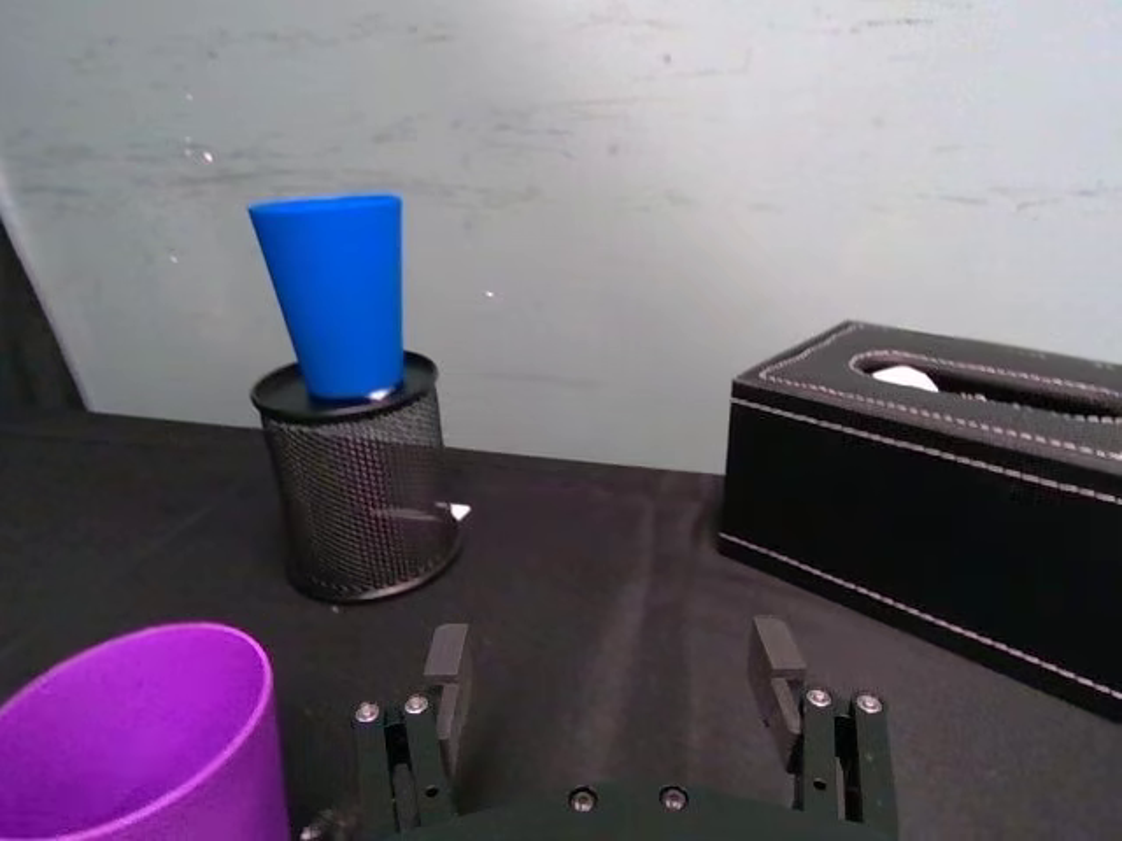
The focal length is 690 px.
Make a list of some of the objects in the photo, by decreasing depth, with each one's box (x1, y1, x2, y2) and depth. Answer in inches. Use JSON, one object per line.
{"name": "black mesh pen holder", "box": [251, 352, 459, 603], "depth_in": 12.3}
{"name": "blue cup", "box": [249, 194, 403, 399], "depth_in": 10.9}
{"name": "black tissue box", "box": [719, 322, 1122, 720], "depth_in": 10.4}
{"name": "purple cup", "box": [0, 624, 289, 841], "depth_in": 7.8}

